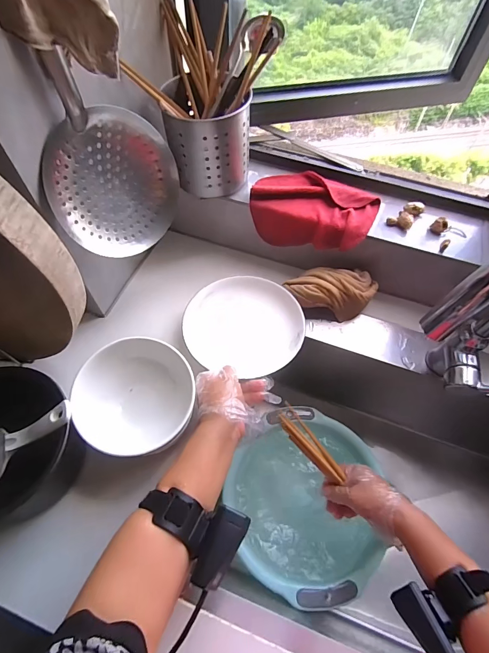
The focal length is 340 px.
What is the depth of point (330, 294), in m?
0.53
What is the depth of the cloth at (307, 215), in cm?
56.3
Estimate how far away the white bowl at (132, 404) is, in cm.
41.4
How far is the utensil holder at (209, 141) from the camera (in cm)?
52.3
